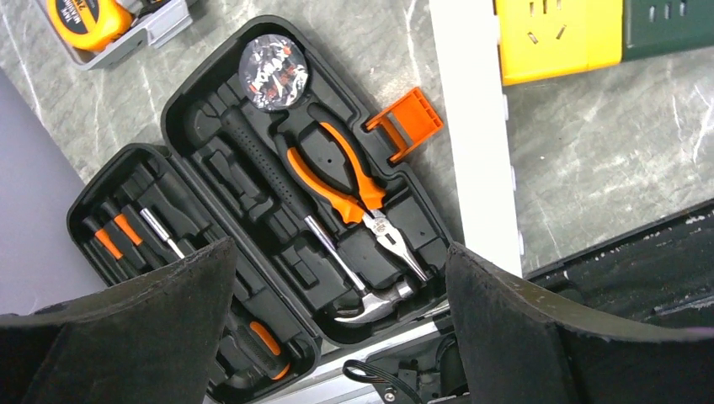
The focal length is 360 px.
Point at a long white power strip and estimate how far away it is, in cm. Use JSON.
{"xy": [465, 20], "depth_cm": 18.5}
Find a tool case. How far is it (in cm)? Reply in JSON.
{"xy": [189, 178], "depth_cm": 29.9}
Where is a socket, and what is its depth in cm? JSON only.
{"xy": [561, 34], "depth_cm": 19.1}
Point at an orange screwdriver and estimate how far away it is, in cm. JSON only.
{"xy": [90, 225], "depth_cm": 34.0}
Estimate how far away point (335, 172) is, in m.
0.283
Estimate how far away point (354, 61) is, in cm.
27.8
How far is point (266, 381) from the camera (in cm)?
35.0
